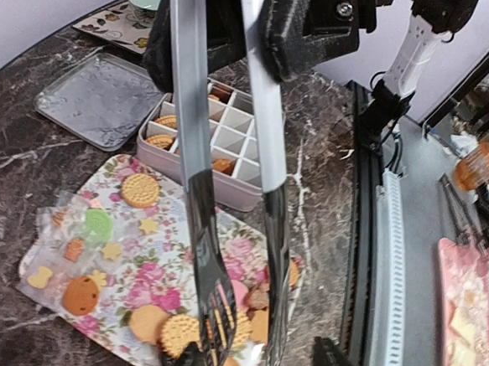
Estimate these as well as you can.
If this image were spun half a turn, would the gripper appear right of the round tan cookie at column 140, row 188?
no
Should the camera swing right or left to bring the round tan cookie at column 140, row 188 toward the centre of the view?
left
